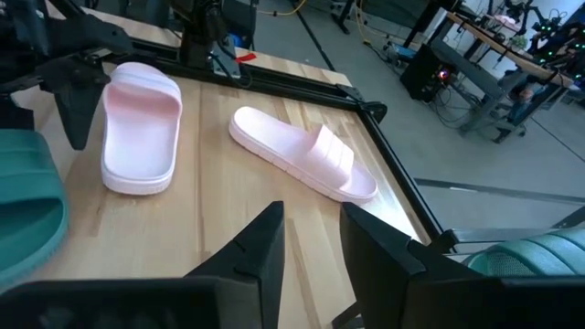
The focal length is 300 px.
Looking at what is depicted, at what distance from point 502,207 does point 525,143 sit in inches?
72.28

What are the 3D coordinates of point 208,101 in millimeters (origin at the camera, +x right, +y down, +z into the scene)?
(-143, -104, 517)

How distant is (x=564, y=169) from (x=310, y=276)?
14.331 feet

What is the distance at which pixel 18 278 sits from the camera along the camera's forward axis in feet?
0.762

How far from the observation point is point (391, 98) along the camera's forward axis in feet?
10.418

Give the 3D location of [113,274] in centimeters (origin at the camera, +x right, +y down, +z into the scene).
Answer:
(-16.3, 10.3, 27.2)

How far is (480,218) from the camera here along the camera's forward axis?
213.7cm

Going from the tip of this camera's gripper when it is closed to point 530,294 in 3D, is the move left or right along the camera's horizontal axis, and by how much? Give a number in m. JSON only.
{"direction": "right", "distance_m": 0.019}

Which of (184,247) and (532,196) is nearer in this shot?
(184,247)

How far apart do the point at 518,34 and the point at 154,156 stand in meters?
3.814

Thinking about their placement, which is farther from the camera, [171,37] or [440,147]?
[440,147]

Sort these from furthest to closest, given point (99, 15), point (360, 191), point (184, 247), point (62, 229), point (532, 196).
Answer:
point (532, 196) > point (99, 15) > point (360, 191) > point (184, 247) > point (62, 229)

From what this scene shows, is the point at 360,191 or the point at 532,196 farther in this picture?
the point at 532,196

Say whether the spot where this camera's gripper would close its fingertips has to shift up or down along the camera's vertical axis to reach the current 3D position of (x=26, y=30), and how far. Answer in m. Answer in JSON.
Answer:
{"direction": "up", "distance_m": 0.131}

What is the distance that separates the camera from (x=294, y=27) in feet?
12.236

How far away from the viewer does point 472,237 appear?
20.2 centimetres

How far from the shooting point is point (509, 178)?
2.763 metres

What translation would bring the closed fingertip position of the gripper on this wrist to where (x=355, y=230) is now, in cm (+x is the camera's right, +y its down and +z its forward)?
(0.8, 0.2, -2.0)

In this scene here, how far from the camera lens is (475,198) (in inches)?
90.86

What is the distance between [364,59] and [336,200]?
3.684 m

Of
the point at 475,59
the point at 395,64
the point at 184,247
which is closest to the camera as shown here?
the point at 184,247

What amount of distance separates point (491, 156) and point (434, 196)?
1.328m

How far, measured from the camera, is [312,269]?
35.3 cm

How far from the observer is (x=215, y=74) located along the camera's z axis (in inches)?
21.84

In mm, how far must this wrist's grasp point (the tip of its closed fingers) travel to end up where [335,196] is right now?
341

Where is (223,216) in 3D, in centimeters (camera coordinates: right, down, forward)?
(-8.2, 6.5, 36.1)

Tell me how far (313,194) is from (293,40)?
328.1 centimetres
